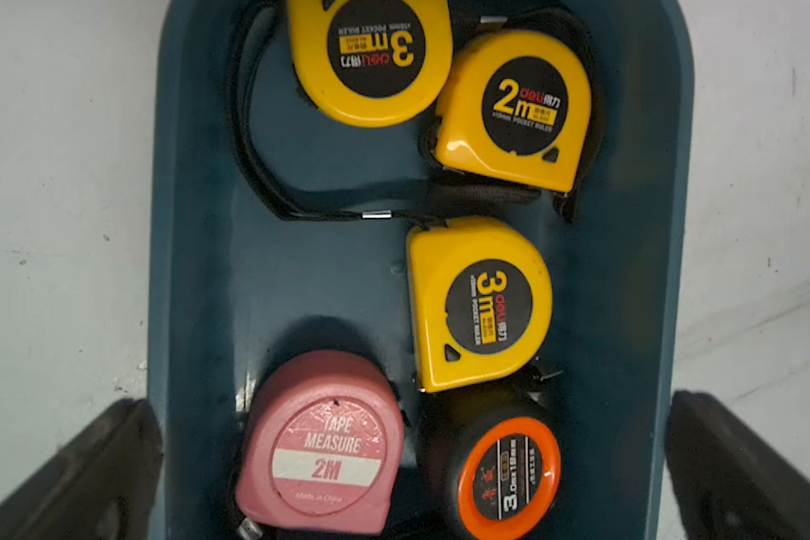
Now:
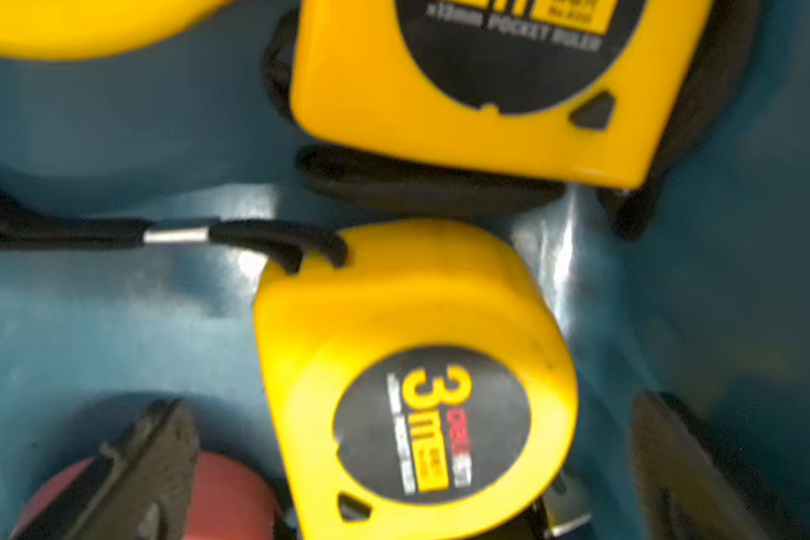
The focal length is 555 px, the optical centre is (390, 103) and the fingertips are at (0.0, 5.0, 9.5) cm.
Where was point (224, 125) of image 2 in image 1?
[389, 171]
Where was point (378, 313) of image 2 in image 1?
[466, 245]
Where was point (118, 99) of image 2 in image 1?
[348, 157]
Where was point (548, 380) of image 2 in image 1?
[539, 279]
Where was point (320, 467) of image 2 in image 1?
[437, 328]
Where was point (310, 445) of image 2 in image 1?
[434, 315]
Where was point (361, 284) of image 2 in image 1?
[458, 232]
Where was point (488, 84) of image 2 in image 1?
[512, 143]
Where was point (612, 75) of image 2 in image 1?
[557, 141]
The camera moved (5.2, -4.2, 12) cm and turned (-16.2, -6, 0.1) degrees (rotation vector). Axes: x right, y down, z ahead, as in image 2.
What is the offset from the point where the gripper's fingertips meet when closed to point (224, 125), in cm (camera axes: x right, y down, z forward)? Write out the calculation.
Match in image 1: (389, 171)
Lens distortion: small
With the camera's turn undone = (389, 171) rotated by (16.2, 6, -0.1) degrees = (448, 13)
Shift in x = 448 - 224 = 224 px
Pixels from centre = 448 - 390 = 58 px
Depth = (focal length × move right - pixels from centre × move ahead) / shift = (555 × 5.2 - 58 × 12) / 224 = (2886 - 696) / 224 = 2190 / 224 = 9.8 cm
Right of the camera = (x - centre x) × depth / focal length = (224 - 390) × 9.8 / 555 = -2.9 cm
Down from the camera = (y - centre y) × depth / focal length = (125 - 103) × 9.8 / 555 = 0.4 cm
Offset = (right, down, depth) - fingertips = (-2.9, 0.4, 9.8) - (0.0, 5.0, 9.5) = (-2.9, -4.6, 0.3) cm
Would the fingertips close on that exact spot? no
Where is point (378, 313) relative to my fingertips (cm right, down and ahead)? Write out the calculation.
Match in image 1: (466, 245)
Lens distortion: small
With the camera's turn undone = (466, 245) rotated by (16.2, 6, -0.1) degrees = (523, 86)
Shift in y = 86 - 313 = -227 px
Pixels from centre = 86 - 103 = -17 px
Depth = (focal length × move down - pixels from centre × move ahead) / shift = (555 × (-4.2) - (-17) × 12) / (-227) = (-2331 - (-204)) / (-227) = -2127 / (-227) = 9.4 cm
Right of the camera ≈ -0.2 cm
Down from the camera ≈ 3.3 cm
Offset = (right, down, depth) - fingertips = (-0.2, 3.3, 9.4) - (0.0, 5.0, 9.5) = (-0.2, -1.7, -0.1) cm
Would the fingertips close on that exact spot? maybe
